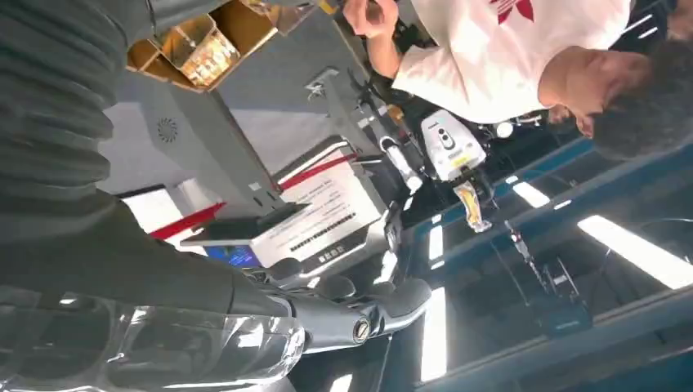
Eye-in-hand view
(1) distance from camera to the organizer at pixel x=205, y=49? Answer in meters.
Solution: Roughly 0.293 m.
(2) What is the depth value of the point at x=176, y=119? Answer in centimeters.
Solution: Roughly 130.1 cm.
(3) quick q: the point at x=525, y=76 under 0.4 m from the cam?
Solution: No.
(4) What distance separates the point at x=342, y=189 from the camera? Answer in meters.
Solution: Roughly 7.866 m.
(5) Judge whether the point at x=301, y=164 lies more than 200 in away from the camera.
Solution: Yes.
